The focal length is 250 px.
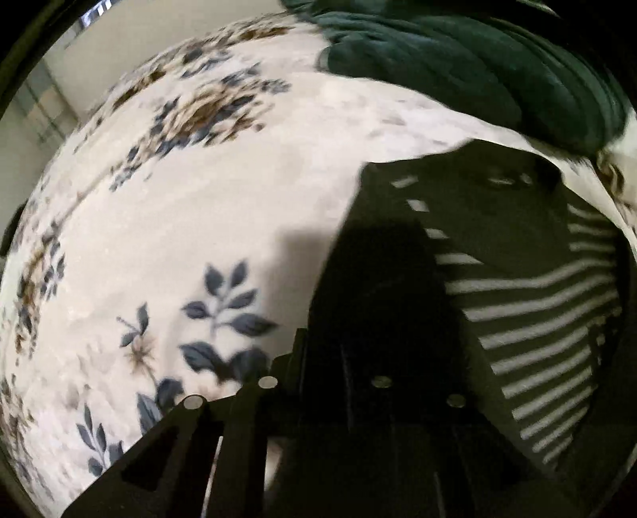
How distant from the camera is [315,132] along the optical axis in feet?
0.659

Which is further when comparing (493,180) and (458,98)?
(458,98)

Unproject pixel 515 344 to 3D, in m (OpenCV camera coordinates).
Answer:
(0.123, 0.048, 0.113)

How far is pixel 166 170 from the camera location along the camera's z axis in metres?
0.188

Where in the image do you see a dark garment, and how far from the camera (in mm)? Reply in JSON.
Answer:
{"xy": [478, 207], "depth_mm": 150}

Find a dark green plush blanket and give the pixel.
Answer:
[458, 60]

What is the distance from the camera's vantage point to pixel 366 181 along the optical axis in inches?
6.37

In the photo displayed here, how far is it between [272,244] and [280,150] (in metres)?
0.097

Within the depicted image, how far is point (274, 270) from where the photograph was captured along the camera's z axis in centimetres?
14.3

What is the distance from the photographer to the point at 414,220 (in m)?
0.144

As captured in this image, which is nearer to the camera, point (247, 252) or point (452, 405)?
point (452, 405)

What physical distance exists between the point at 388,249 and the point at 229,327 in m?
0.101

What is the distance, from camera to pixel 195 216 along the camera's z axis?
162 millimetres

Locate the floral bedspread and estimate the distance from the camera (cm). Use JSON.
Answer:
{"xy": [199, 219], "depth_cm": 16.1}

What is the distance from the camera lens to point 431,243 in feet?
0.467

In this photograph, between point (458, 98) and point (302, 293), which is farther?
point (458, 98)

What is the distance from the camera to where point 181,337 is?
126 mm

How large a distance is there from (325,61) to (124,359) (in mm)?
397

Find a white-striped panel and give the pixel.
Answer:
[538,319]

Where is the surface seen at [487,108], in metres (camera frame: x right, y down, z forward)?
(0.192, -0.185, 0.186)

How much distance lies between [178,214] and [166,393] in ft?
0.428
